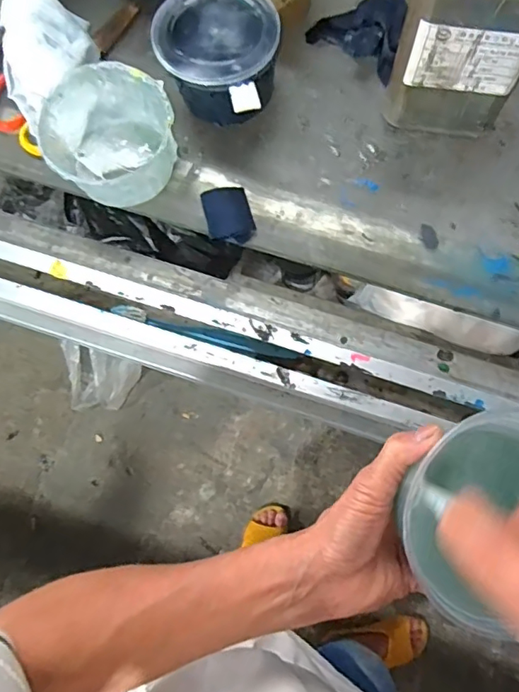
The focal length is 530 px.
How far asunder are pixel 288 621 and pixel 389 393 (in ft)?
0.702

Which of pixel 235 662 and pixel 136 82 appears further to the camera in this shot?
pixel 136 82

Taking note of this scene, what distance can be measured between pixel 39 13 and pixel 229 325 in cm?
33.2

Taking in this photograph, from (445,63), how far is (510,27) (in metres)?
0.058

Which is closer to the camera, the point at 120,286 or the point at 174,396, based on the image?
the point at 120,286

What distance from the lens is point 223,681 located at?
0.397 meters

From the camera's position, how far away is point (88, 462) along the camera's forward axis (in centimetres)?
124.1

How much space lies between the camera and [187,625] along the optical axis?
12.82 inches

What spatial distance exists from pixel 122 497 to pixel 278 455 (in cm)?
36.5

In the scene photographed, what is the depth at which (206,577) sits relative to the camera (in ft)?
1.096

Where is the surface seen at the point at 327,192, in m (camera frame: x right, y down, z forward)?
(0.067, -0.151, 0.509)

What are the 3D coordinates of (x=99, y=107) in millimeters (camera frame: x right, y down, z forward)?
(-152, -228, 511)

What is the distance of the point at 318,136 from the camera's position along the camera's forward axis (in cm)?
51.8

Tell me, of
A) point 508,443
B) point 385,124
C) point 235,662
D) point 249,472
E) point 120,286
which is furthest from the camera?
point 249,472

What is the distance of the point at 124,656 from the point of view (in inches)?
12.81

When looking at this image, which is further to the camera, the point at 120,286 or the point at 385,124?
the point at 385,124

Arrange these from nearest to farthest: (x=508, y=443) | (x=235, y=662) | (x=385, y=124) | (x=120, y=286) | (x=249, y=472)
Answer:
1. (x=508, y=443)
2. (x=235, y=662)
3. (x=120, y=286)
4. (x=385, y=124)
5. (x=249, y=472)

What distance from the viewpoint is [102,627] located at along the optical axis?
1.061ft

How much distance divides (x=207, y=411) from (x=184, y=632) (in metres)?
0.915

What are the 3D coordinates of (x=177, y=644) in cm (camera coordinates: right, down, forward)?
(-4.9, 18.1, 32.7)

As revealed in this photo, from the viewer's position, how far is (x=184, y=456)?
1.225 metres

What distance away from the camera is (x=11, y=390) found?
4.144 feet

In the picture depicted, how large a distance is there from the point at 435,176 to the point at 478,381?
0.671 ft
